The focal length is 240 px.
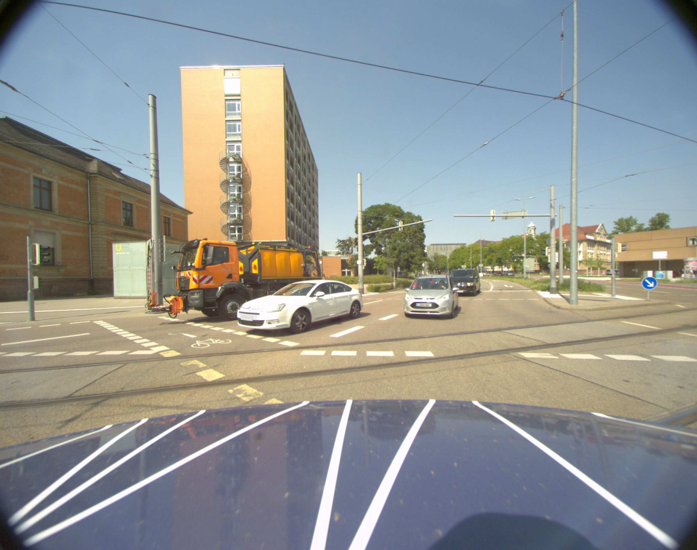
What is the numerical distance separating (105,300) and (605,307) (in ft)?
99.8

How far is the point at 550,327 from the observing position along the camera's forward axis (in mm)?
7687

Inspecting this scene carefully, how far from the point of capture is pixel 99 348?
626 cm

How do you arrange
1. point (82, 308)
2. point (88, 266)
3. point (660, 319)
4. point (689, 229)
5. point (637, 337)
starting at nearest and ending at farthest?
point (637, 337)
point (660, 319)
point (82, 308)
point (88, 266)
point (689, 229)

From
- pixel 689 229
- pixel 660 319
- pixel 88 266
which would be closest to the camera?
pixel 660 319

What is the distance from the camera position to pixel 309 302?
715 cm

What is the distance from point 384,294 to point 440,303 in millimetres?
15713

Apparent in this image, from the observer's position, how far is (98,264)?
22144 mm

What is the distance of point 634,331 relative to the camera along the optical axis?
6.94 metres

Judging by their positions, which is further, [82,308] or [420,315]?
[82,308]

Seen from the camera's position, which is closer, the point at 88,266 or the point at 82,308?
the point at 82,308

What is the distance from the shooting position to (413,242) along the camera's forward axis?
6340 cm

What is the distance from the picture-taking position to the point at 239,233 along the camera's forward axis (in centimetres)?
4301

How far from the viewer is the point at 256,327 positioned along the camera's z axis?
6.27 meters

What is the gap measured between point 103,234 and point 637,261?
71905 millimetres

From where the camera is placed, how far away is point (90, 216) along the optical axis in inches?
866

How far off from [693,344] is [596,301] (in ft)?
32.8

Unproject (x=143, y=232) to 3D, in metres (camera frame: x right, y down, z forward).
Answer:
(-22.36, -4.94, 26.47)

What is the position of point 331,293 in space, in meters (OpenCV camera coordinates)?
(-0.60, 0.51, 8.03)

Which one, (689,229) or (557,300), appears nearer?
(557,300)

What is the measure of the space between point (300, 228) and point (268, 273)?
47.0 meters

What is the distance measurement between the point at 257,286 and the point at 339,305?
4.35m

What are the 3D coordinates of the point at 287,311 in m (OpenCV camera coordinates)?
(-1.63, 0.88, 6.35)
